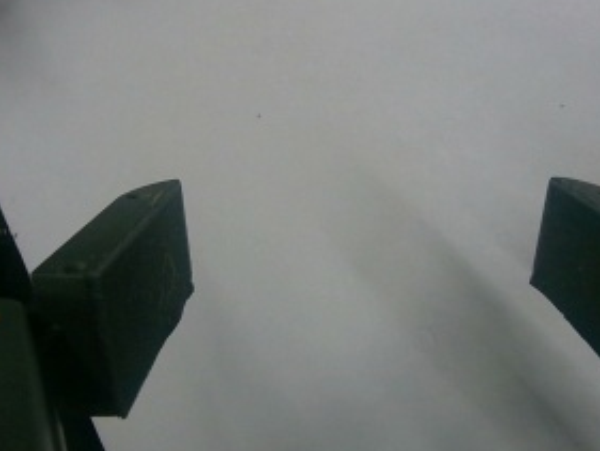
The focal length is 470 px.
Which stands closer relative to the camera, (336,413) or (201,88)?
(336,413)

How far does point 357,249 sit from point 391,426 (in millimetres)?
54

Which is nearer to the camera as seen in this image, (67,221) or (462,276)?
(462,276)

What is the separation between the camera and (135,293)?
80 mm

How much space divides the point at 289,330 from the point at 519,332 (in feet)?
0.227

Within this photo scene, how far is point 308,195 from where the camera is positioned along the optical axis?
0.168 meters

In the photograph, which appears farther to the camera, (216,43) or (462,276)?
(216,43)

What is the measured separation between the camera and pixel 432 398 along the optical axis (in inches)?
5.03

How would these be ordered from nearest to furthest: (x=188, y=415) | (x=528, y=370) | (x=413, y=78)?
1. (x=528, y=370)
2. (x=188, y=415)
3. (x=413, y=78)

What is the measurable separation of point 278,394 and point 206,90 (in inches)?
5.19

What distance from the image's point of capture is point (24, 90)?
0.252 m

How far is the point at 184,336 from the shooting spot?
163 mm

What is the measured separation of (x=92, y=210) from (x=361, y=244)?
118mm

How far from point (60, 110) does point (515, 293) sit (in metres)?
0.222

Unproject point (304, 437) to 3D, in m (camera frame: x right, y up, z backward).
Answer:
(0.001, -0.061, -0.136)

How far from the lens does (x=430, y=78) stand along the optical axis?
0.555 ft

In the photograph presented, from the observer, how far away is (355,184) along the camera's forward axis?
0.162 m

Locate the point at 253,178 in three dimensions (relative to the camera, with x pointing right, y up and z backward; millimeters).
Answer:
(-18, 18, -179)

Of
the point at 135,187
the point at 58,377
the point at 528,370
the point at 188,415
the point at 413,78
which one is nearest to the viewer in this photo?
the point at 58,377

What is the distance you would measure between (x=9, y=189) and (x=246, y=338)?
5.81 inches

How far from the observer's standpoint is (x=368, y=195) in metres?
0.159

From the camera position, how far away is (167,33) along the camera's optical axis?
23.1cm

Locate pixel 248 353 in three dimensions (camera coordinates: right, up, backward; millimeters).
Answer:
(-16, -41, -152)
